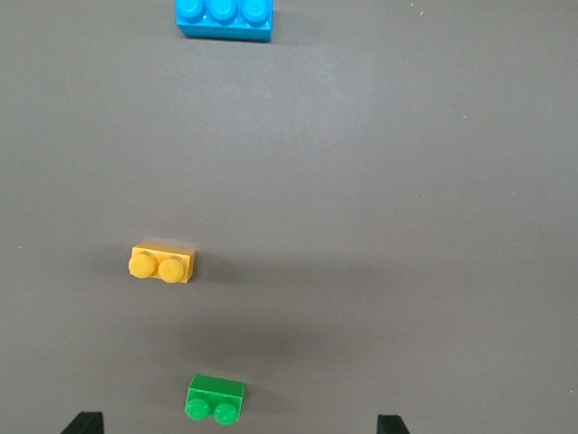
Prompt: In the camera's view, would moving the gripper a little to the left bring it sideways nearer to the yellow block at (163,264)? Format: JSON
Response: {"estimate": "yes"}

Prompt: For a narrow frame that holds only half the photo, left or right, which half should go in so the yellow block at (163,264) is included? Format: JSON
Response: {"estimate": "left"}

